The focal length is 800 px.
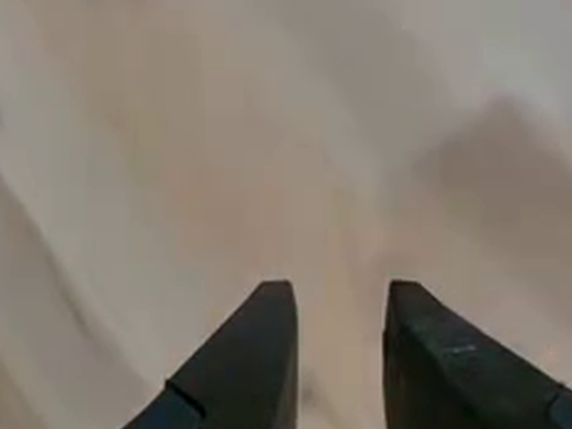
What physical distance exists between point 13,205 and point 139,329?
0.185 ft

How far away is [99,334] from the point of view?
0.797 ft

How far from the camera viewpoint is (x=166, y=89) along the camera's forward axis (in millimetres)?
220

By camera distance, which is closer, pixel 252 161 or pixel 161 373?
pixel 252 161

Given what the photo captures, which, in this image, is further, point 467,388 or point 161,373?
point 161,373

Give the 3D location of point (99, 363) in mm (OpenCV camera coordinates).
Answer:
(-57, 45, 245)

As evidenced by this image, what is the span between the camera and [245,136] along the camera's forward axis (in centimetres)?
21.2

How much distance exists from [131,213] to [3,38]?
6.7 cm

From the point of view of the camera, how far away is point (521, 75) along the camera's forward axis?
0.181m

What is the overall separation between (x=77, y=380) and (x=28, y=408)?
2.4cm

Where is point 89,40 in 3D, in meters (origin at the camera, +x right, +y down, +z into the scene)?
(-0.056, -0.050, 0.227)

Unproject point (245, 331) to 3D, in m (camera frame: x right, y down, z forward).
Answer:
(-0.005, 0.013, 0.090)

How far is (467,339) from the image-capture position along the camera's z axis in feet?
0.289

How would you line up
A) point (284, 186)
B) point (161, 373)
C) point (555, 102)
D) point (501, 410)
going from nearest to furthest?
point (501, 410), point (555, 102), point (284, 186), point (161, 373)

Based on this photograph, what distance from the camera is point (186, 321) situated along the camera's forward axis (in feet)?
0.753

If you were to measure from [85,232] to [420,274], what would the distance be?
10.2 cm

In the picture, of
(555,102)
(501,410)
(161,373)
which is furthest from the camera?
(161,373)

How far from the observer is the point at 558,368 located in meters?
0.189

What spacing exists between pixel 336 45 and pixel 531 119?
0.050 meters

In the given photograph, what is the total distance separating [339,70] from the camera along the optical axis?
19.9cm

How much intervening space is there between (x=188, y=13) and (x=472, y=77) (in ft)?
0.254

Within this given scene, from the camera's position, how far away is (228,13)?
0.683ft

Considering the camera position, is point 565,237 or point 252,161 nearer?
point 565,237
